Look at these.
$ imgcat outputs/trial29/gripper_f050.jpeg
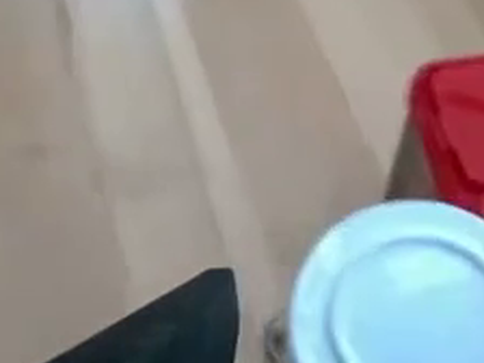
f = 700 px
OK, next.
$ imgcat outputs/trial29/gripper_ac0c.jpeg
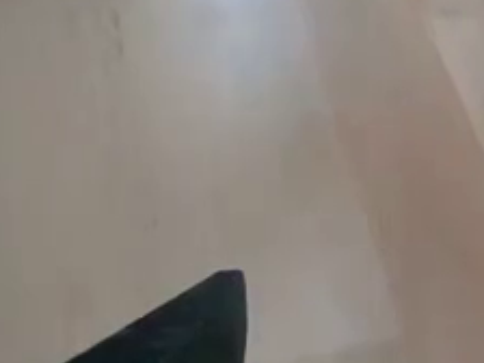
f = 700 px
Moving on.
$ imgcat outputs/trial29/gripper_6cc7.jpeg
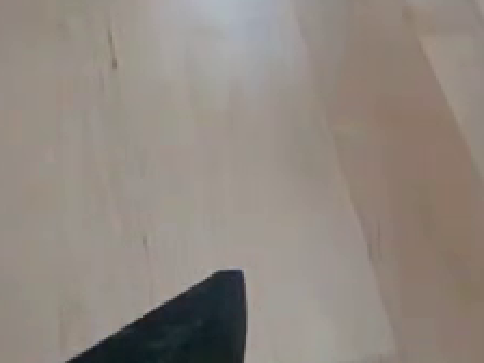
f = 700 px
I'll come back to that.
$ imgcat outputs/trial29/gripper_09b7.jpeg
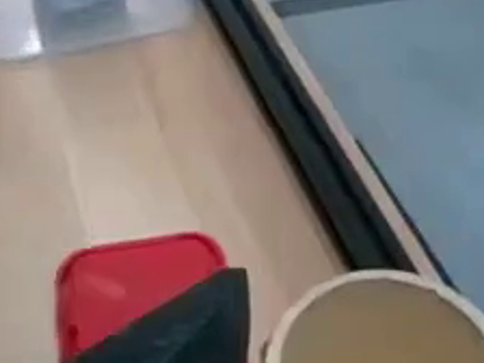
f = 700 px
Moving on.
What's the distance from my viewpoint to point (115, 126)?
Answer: ~35.9cm
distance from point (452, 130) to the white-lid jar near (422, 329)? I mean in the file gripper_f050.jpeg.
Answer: ~6.5cm
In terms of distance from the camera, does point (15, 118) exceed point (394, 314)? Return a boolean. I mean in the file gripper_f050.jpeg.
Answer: True
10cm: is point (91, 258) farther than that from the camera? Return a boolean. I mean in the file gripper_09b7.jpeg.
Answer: True
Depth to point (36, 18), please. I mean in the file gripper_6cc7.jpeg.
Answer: ~29.4cm
